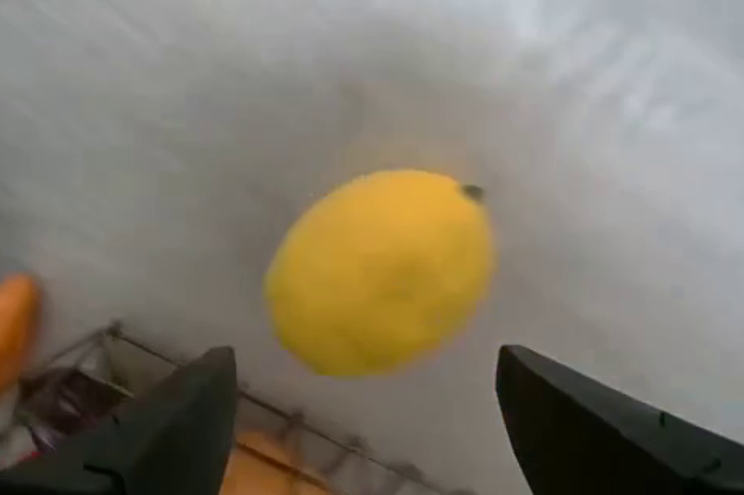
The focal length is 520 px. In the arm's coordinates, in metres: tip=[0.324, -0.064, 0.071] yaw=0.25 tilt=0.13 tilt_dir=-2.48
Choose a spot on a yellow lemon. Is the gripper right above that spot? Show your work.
Yellow lemon: at (382, 265)
Where the gripper would land: (372, 306)
Error right in the image ≈ 0.002 m
Error up in the image ≈ 0.012 m
Image right, in the arm's axes = (cos(yaw), sin(yaw)) = (cos(0.25), sin(0.25)) = (0.969, 0.247)
Image up, in the arm's axes = (-sin(yaw), cos(yaw)) = (-0.247, 0.969)
Move = error right * image right + error up * image up = 0.002 * (0.969, 0.247) + 0.012 * (-0.247, 0.969) = (-0.001, 0.012) m
Target = tip + move = (0.324, -0.064) + (-0.001, 0.012) = (0.323, -0.052) m
Length of the move = sqrt((-0.001)^2 + 0.012^2) = 0.012 m
Lined up (within 0.02 m)? 0.012 < 0.02, so yes
